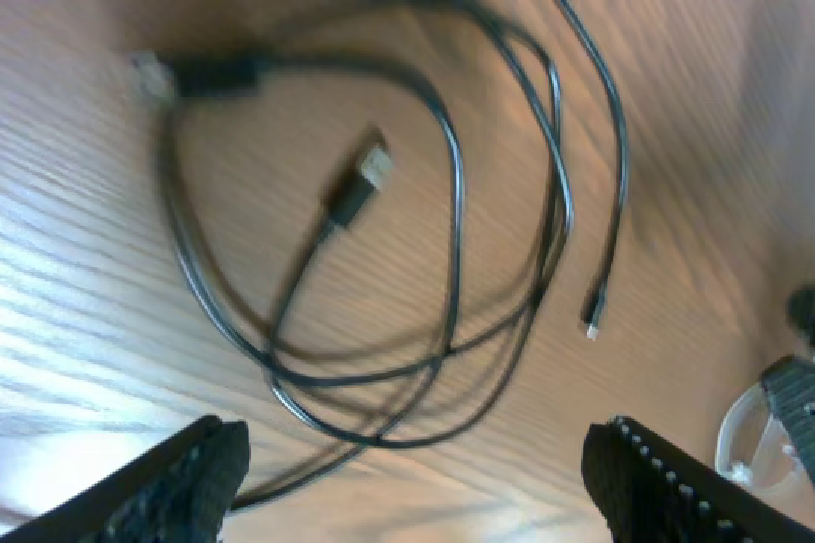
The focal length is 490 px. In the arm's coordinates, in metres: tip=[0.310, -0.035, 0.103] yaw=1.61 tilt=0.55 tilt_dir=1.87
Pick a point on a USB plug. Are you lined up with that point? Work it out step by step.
USB plug: at (362, 171)
Going straight down, the gripper lands at: (263, 278)
Gap right in the picture: about 0.043 m
Gap up in the picture: about 0.038 m
Picture right, in the arm's axes = (cos(yaw), sin(yaw)) = (cos(1.61), sin(1.61)) = (-0.039, 0.999)
Picture up, in the arm's axes = (-sin(yaw), cos(yaw)) = (-0.999, -0.039)
Move = gap right * picture right + gap up * picture up = 0.043 * (-0.039, 0.999) + 0.038 * (-0.999, -0.039) = (-0.040, 0.041) m
Goal = tip + move = (0.310, -0.035) + (-0.040, 0.041) = (0.270, 0.006) m
Length of the move = sqrt((-0.040)^2 + 0.041^2) = 0.057 m
Lined up (within 0.02 m)? 0.057 >= 0.02, so no
